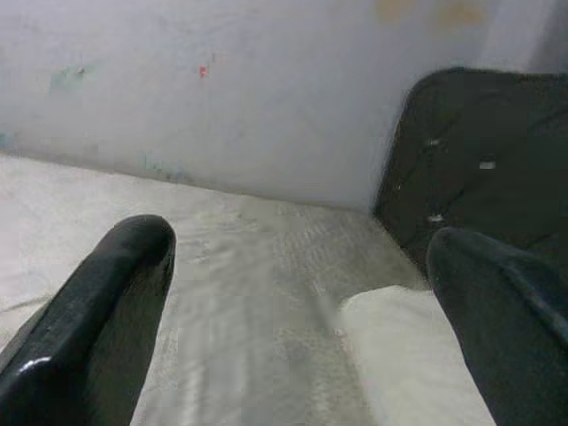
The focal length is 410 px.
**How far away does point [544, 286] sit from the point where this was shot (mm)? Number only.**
68

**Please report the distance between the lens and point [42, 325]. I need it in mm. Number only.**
60

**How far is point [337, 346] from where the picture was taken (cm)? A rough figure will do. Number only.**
74

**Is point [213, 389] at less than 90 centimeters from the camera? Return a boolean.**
True

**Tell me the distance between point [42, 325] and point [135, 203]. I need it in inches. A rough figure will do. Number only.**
45

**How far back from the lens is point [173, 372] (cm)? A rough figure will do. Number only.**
60

